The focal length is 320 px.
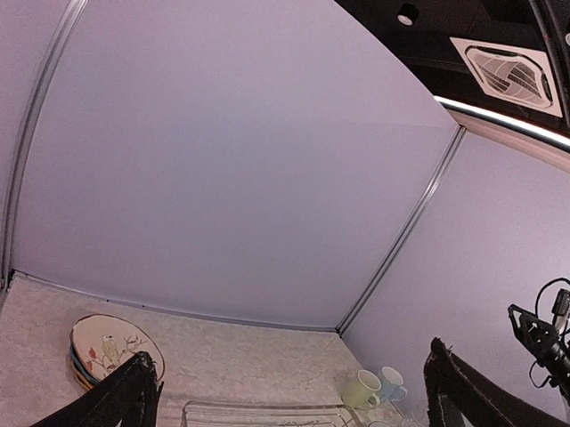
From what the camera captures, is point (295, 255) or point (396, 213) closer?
point (295, 255)

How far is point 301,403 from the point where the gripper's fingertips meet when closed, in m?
0.770

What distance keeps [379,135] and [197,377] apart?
81.0 cm

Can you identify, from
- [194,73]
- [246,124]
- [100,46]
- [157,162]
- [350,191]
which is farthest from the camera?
[350,191]

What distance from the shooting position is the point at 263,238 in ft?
2.835

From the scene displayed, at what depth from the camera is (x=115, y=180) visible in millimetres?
619

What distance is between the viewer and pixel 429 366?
3.56 inches

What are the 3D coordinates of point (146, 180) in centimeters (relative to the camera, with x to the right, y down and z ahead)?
(-31.0, -7.6, 65.2)

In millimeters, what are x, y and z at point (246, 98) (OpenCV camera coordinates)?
(-88, -258, 666)

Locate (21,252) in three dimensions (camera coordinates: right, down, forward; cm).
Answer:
(-64.7, 9.3, 57.8)

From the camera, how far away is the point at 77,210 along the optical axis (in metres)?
0.606

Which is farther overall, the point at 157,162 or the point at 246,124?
the point at 246,124

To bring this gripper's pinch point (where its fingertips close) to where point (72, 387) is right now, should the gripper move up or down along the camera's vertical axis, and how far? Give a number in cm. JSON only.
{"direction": "down", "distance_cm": 27.7}

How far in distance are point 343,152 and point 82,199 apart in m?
0.674

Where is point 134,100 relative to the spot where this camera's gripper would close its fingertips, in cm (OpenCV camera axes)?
(-31.0, -28.1, 46.8)

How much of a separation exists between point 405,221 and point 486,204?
315 mm

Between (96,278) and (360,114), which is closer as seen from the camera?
(96,278)

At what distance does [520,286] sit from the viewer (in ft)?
2.398

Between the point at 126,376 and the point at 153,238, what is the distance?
70.4cm

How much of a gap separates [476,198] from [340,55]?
0.659 m

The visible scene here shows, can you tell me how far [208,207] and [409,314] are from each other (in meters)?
0.778

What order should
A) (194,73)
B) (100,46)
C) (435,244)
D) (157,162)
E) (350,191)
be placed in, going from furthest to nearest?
1. (435,244)
2. (350,191)
3. (157,162)
4. (194,73)
5. (100,46)

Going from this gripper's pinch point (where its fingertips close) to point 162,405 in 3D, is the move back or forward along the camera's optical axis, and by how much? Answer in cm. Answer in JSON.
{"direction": "forward", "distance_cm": 43.0}

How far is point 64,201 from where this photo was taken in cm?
58.4

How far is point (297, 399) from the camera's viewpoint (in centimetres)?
72.8

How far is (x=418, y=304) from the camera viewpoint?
1007 mm

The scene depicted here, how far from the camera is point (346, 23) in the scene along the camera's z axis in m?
0.671
